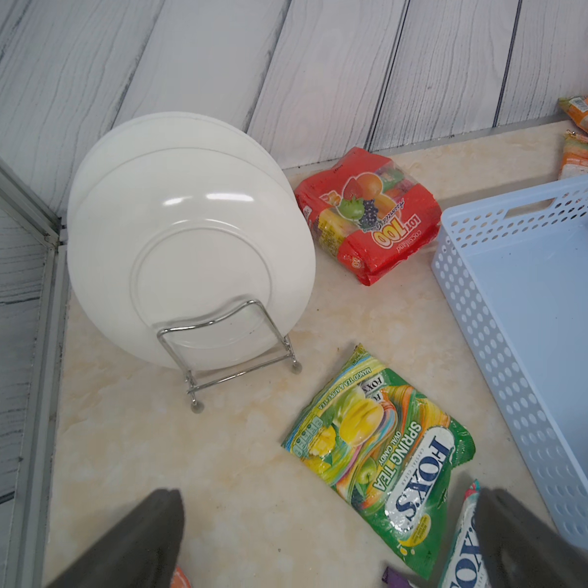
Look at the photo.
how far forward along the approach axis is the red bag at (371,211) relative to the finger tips I'd say 0.354 metres.
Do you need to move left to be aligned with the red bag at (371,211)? no
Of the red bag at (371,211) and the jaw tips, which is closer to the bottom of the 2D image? The jaw tips are closer to the bottom edge than the red bag at (371,211).
